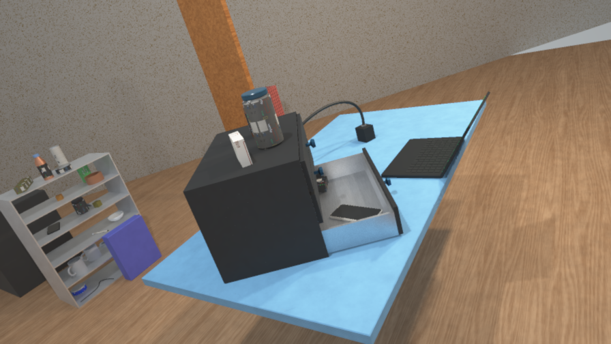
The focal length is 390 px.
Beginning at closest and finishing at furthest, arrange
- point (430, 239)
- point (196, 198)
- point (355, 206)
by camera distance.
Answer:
point (196, 198), point (355, 206), point (430, 239)

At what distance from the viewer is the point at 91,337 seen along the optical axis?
2.004 metres

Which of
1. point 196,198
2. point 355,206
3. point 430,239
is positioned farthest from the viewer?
point 430,239

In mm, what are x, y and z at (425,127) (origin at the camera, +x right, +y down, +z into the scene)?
(503, -185, 1639)

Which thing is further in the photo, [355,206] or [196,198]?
[355,206]

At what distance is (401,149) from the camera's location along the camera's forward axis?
58.11 inches

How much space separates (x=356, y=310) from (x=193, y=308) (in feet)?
4.642

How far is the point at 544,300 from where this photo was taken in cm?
145.1

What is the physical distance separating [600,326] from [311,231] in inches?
42.64

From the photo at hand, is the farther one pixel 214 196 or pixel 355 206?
pixel 355 206

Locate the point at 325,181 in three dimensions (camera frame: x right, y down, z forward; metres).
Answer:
(0.069, 0.034, 1.346)

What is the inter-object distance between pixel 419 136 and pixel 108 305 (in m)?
1.939

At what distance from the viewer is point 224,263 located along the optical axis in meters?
1.004

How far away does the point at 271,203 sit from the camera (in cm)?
94.3

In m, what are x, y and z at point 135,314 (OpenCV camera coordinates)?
(-0.909, 0.759, 2.081)

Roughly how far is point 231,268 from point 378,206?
0.457 m

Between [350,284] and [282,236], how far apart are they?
20.8 centimetres

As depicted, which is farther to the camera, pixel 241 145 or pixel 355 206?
pixel 355 206

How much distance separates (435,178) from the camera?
4.025 feet

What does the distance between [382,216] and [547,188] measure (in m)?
1.550

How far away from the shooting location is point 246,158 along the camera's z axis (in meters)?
0.954

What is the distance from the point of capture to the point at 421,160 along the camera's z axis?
1.339 meters

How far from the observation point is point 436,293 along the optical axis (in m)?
1.631
